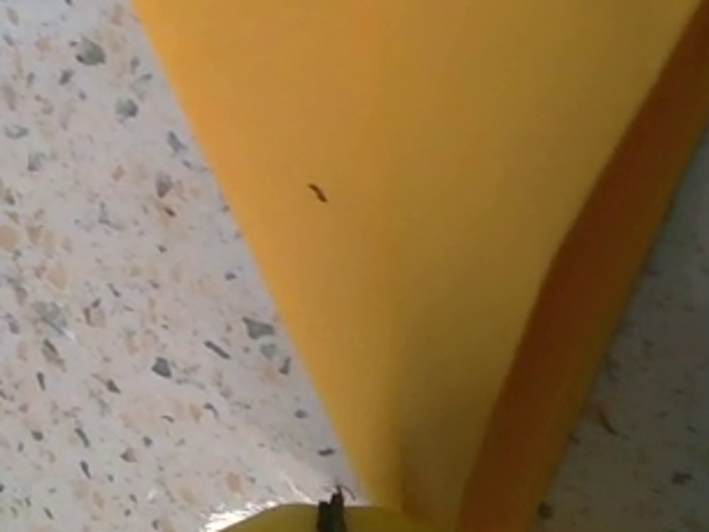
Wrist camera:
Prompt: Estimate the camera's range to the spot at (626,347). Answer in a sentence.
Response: The spot at (626,347) has a depth from the camera of 8.3 cm.

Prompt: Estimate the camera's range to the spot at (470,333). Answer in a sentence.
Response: The spot at (470,333) has a depth from the camera of 8.8 cm.

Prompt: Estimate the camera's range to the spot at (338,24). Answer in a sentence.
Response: The spot at (338,24) has a depth from the camera of 8.6 cm.

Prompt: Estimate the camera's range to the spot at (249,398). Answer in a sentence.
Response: The spot at (249,398) has a depth from the camera of 10.9 cm.

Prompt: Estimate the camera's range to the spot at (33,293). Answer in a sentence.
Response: The spot at (33,293) has a depth from the camera of 12.5 cm.

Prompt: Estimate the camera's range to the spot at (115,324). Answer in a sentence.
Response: The spot at (115,324) has a depth from the camera of 11.7 cm.

